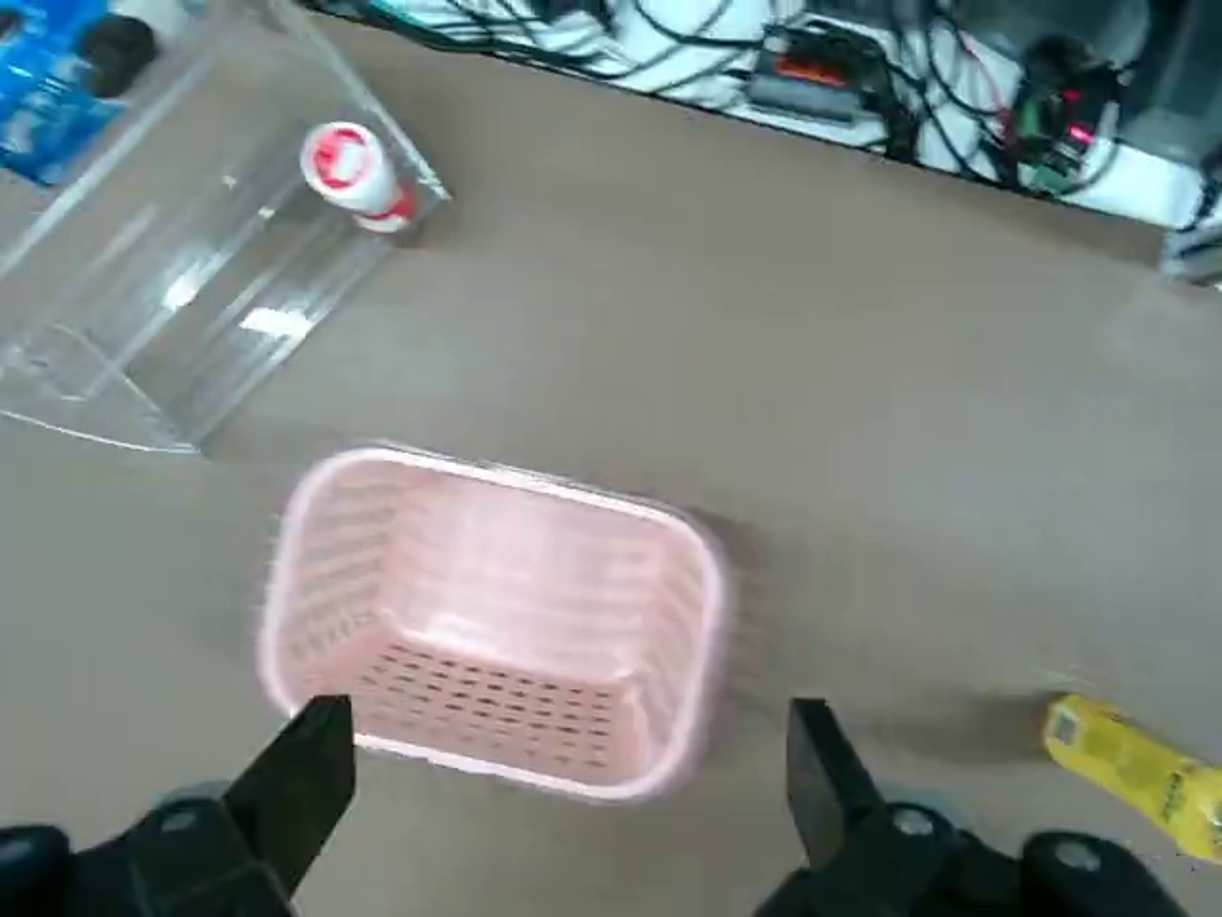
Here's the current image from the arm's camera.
How wide must the gripper open to fit around the pink basket at (x=520, y=625)? I need it in m.
Answer: 0.198
Please, the length of the pink basket at (x=520, y=625)? I need it in m.
Answer: 0.290
The pink basket at (x=520, y=625) — depth? I need it in m.
Answer: 0.644
